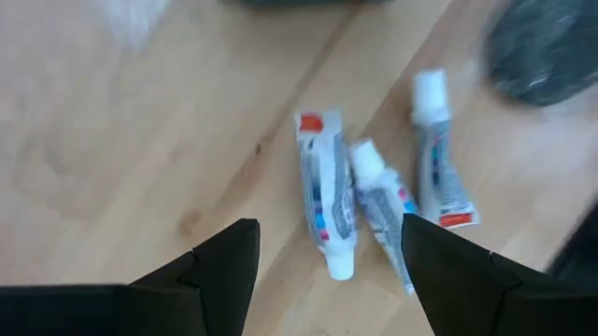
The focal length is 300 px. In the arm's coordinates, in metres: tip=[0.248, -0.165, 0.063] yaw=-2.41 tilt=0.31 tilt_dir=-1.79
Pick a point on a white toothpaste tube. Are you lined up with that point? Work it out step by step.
White toothpaste tube: at (329, 199)
Going straight down, the gripper lands at: (285, 181)
Error right in the image ~ 0.020 m
Error up in the image ~ -0.007 m
Image right, in the arm's axes = (cos(yaw), sin(yaw)) = (cos(-2.41), sin(-2.41)) = (-0.744, -0.668)
Image up, in the arm's axes = (-sin(yaw), cos(yaw)) = (0.668, -0.744)
Move = error right * image right + error up * image up = 0.020 * (-0.744, -0.668) + (-0.007) * (0.668, -0.744) = (-0.020, -0.008) m
Target = tip + move = (0.248, -0.165) + (-0.020, -0.008) = (0.228, -0.173) m
Length of the move = sqrt((-0.020)**2 + (-0.008)**2) = 0.022 m
Lined up (within 0.02 m)? 0.022 >= 0.02, so no
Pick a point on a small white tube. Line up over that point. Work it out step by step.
Small white tube: at (385, 197)
Going straight down, the gripper lands at: (285, 181)
Error right in the image ~ 0.056 m
Error up in the image ~ -0.008 m
Image right, in the arm's axes = (cos(yaw), sin(yaw)) = (cos(-2.41), sin(-2.41)) = (-0.744, -0.668)
Image up, in the arm's axes = (-sin(yaw), cos(yaw)) = (0.668, -0.744)
Move = error right * image right + error up * image up = 0.056 * (-0.744, -0.668) + (-0.008) * (0.668, -0.744) = (-0.047, -0.031) m
Target = tip + move = (0.248, -0.165) + (-0.047, -0.031) = (0.201, -0.196) m
Length of the move = sqrt((-0.047)**2 + (-0.031)**2) = 0.056 m
Lined up to begin with (within 0.02 m)? 0.056 >= 0.02, so no
